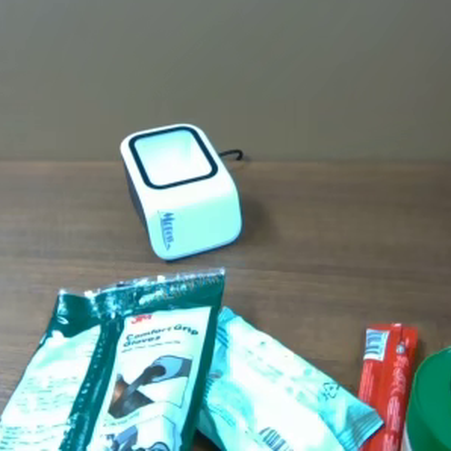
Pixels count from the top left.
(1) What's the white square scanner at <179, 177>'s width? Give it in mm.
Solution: 92 millimeters
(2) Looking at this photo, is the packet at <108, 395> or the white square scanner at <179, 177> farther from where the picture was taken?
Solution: The white square scanner
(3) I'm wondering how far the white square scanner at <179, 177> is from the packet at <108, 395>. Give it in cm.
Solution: 21 centimeters
